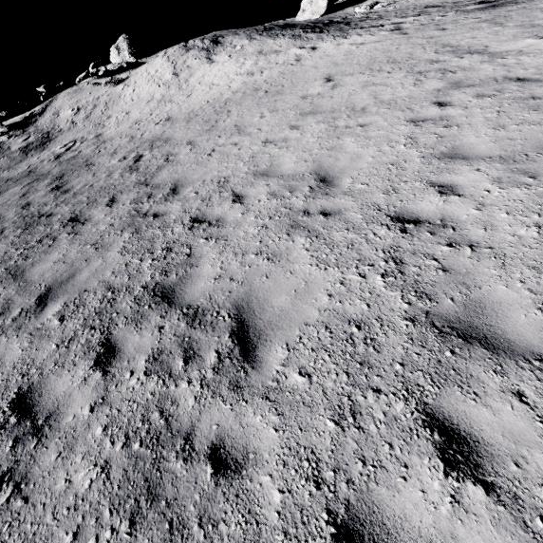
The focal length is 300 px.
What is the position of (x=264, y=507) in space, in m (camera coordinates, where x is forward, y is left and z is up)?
(2.44, 0.05, -1.92)

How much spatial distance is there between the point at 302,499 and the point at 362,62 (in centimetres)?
1604

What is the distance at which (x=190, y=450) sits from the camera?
2.95m

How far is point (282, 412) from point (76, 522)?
6.59ft

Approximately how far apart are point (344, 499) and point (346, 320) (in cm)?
179

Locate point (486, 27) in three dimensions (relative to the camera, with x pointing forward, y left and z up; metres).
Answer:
(11.67, -8.42, 9.54)

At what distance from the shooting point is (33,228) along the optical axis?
8.59 metres

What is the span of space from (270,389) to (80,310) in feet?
12.1

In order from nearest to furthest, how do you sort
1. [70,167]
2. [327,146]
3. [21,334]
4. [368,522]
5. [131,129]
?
1. [368,522]
2. [21,334]
3. [327,146]
4. [70,167]
5. [131,129]

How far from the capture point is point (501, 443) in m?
2.32

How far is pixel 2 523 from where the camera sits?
285cm

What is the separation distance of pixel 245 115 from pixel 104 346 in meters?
10.8

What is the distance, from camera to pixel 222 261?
5199 millimetres

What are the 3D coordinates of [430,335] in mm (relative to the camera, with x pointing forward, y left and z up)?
(3173, -1709, -688)

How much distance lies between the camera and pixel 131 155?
12.3m

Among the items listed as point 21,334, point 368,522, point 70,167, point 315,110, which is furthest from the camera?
point 70,167

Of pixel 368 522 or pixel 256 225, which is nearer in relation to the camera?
pixel 368 522

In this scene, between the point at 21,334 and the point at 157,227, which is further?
the point at 157,227

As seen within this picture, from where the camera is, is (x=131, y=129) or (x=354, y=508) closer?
(x=354, y=508)

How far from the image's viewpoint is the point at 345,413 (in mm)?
2814

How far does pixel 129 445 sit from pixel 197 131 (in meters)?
11.9

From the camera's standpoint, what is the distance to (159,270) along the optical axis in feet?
18.1

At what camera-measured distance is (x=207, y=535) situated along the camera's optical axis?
2.40 m
